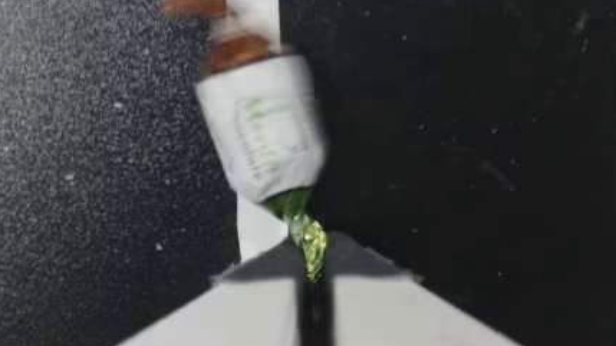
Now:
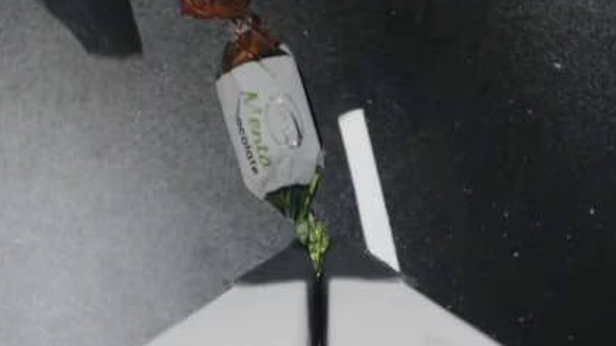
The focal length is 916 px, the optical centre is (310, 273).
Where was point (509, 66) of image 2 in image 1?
out of view
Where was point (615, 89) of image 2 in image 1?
out of view
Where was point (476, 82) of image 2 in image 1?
out of view
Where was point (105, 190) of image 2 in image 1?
out of view
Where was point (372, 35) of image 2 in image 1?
out of view
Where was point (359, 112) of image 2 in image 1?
out of view
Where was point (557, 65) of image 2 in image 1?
out of view
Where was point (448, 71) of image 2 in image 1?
out of view
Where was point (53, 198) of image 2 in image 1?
out of view
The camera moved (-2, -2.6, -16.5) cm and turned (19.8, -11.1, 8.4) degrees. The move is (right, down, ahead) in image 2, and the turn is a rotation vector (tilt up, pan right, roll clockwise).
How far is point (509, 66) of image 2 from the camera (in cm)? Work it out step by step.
In image 1: out of view, so can't triangulate
Depth ≈ 32.5 cm
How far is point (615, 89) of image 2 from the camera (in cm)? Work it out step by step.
In image 1: out of view, so can't triangulate
Depth ≈ 31.8 cm
